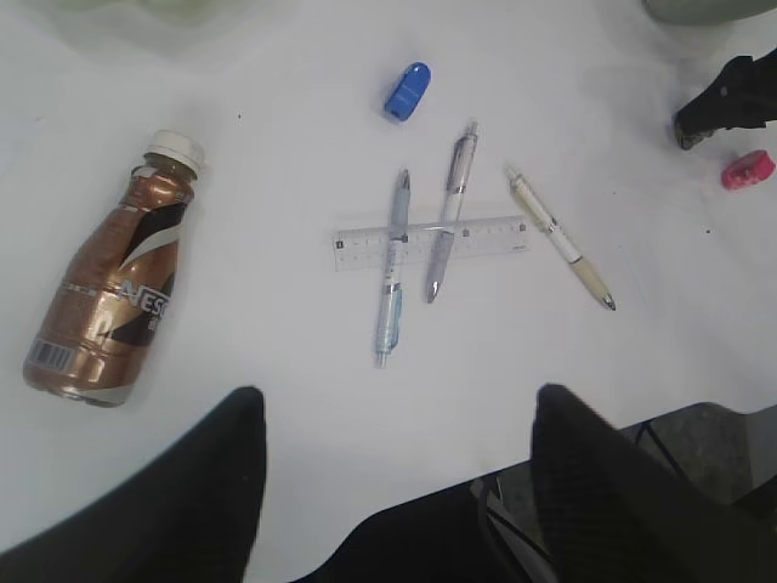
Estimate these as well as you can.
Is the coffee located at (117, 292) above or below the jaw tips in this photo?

Above

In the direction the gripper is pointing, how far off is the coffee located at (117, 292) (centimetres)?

~20 centimetres

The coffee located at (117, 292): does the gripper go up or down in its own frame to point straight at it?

Down

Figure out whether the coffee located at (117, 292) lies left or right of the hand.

Left

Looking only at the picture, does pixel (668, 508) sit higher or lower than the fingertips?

Lower

